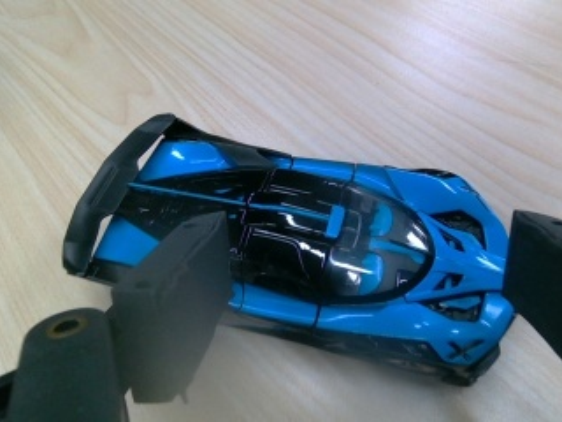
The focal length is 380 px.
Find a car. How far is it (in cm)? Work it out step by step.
Location: (367, 243)
Opposite edges: (274, 332), (321, 158)
Size in the image = √((321 − 274)² + (332 − 158)²) = 180 px
Actual size ≈ 6.1 cm
Depth = focal length × actual size / size in the image = 380 × 6.1 / 180 = 12.9 cm
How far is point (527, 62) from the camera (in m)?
0.202
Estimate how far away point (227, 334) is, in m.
0.136
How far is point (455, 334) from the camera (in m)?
0.114
